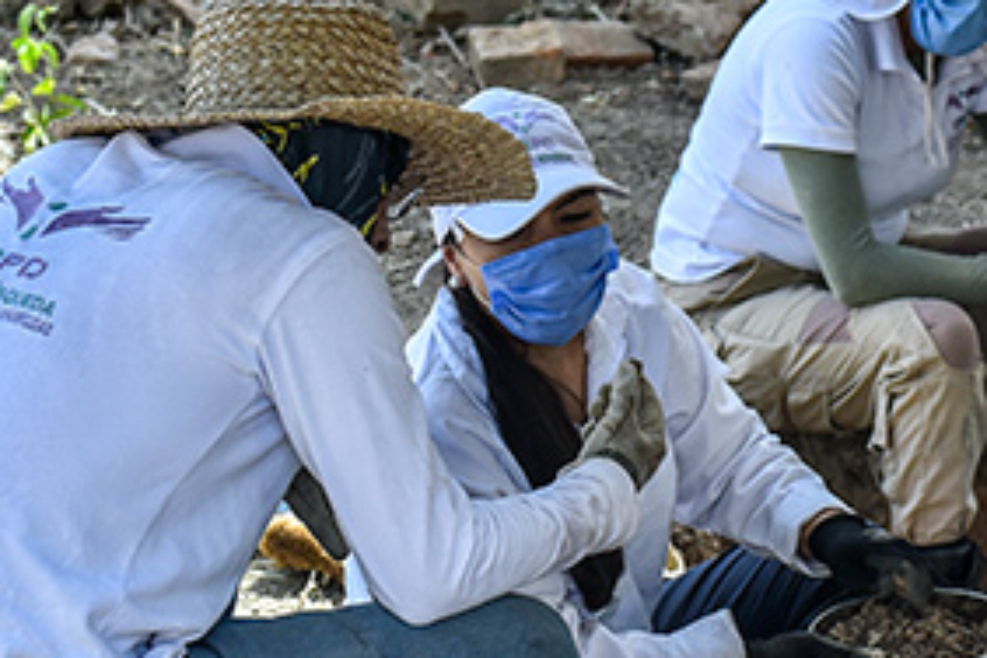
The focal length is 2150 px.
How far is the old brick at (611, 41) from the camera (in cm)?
702.3
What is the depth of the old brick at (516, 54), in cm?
687.1
